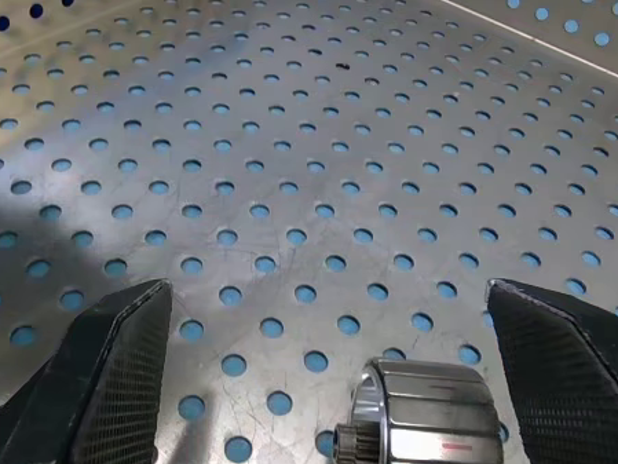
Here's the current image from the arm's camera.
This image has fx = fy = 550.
Which sits in front relative to the camera, the surface at (x=318, y=226) or the surface at (x=119, y=29)?
a) the surface at (x=119, y=29)
b) the surface at (x=318, y=226)
Answer: b
Tell me how far into the scene the surface at (x=321, y=238) sits, measured from the camera.
a) 0.71 m
b) 0.17 m
c) 0.35 m
Answer: b
Is the surface at (x=397, y=26) or the surface at (x=588, y=362) the nearer one?
a) the surface at (x=397, y=26)
b) the surface at (x=588, y=362)
Answer: b
Depth comparison between the surface at (x=464, y=15) and the surface at (x=582, y=405): which is farther?
a) the surface at (x=464, y=15)
b) the surface at (x=582, y=405)
Answer: a
